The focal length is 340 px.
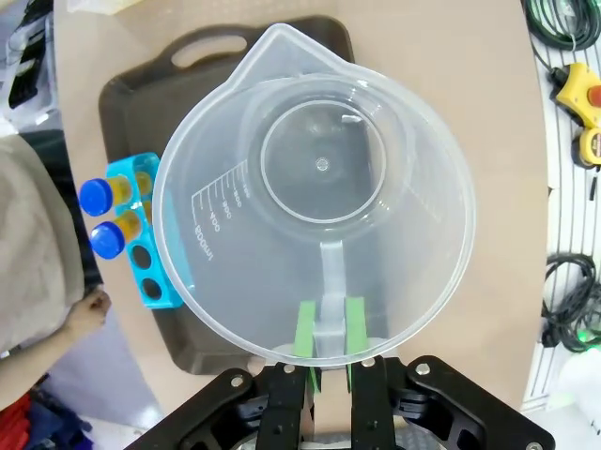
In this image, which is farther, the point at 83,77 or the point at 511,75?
the point at 83,77

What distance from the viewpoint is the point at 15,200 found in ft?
1.206

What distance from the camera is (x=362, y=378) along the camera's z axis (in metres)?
0.092

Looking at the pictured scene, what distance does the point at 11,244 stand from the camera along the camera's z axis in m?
0.350

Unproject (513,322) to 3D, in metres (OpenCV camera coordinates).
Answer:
(0.279, 0.123, 0.383)

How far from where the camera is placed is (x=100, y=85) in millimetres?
349

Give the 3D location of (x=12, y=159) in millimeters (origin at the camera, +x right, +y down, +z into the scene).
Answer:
(-449, -109, 379)

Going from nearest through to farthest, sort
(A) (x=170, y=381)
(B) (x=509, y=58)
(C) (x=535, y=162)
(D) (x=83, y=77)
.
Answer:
(B) (x=509, y=58) < (C) (x=535, y=162) < (D) (x=83, y=77) < (A) (x=170, y=381)

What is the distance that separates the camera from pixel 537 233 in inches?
13.61

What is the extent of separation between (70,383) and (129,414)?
20.71 inches

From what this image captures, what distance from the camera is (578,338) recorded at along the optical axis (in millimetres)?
490

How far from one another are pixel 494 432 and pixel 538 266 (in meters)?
0.383

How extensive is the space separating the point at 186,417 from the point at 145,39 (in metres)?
0.400

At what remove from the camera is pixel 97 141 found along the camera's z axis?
37.1 centimetres

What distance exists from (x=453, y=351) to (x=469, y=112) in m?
0.299

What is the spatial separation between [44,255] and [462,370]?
2.092 ft

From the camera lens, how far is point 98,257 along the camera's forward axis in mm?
421

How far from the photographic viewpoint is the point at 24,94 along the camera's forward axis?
3.344ft

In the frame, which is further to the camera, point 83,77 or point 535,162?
point 83,77

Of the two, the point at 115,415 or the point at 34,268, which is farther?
the point at 115,415

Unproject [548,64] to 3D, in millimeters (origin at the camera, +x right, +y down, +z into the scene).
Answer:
(386, -262, 390)

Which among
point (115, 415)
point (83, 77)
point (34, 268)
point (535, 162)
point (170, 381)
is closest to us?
point (535, 162)

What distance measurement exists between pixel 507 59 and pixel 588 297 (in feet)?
1.551
